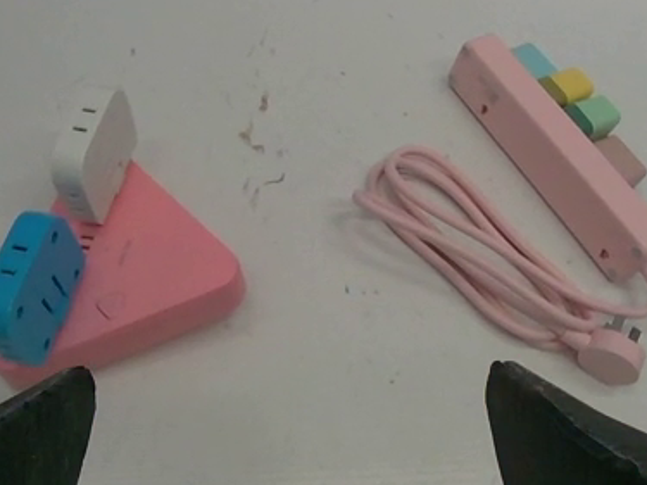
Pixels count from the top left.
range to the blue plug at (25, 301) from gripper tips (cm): 19.5
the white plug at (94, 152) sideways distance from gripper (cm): left by 10.8
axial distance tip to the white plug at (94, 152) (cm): 18.5
